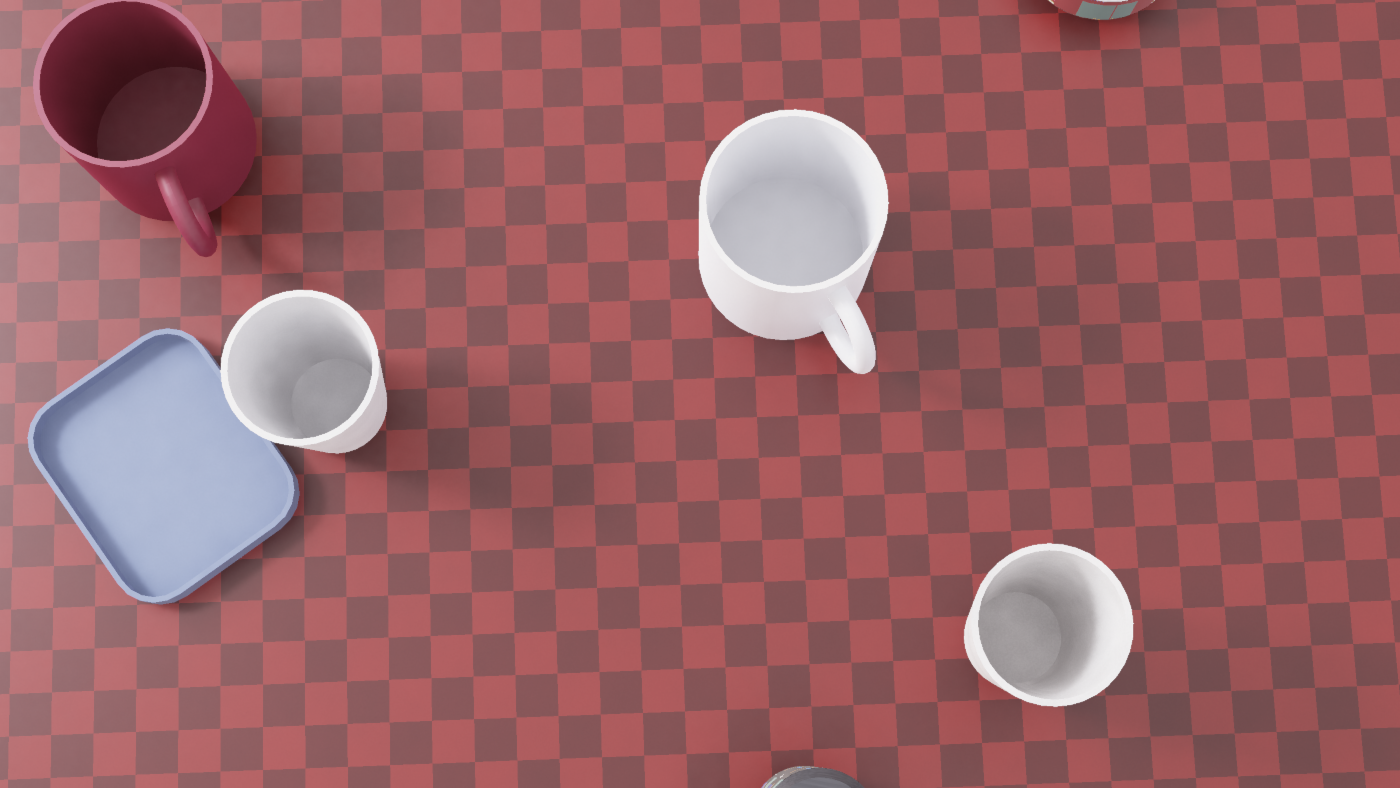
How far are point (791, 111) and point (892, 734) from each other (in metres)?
0.312

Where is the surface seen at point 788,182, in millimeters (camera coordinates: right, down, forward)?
(46, -109, 1082)

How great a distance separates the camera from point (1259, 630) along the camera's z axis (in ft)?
3.437

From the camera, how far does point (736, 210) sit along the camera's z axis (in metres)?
1.079

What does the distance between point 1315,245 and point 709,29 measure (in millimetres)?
334

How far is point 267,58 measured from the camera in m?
1.096

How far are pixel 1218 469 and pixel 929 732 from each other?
0.199m

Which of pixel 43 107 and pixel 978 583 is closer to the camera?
pixel 43 107

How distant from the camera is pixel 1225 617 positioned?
1.049 metres

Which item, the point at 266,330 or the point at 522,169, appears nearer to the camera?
the point at 266,330

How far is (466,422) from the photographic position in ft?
3.490

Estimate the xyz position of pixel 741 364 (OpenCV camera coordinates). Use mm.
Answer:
(21, -15, 1069)

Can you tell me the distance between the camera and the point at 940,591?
105.0 cm

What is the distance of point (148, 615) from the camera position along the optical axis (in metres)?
1.047

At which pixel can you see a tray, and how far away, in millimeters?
(161, 467), 1056 millimeters

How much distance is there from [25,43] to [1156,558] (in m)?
0.644

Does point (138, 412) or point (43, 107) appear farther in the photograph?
point (138, 412)

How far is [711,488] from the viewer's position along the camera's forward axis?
105.9 centimetres
